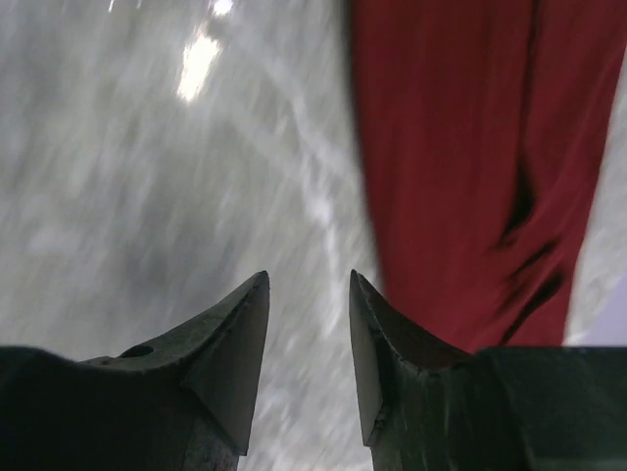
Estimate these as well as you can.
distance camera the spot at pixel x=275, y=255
22.4 centimetres
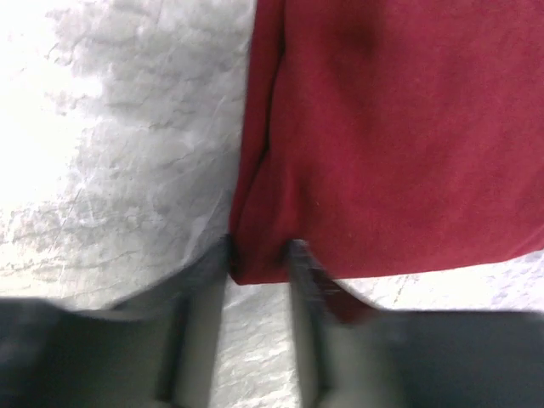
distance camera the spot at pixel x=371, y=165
15.4 centimetres
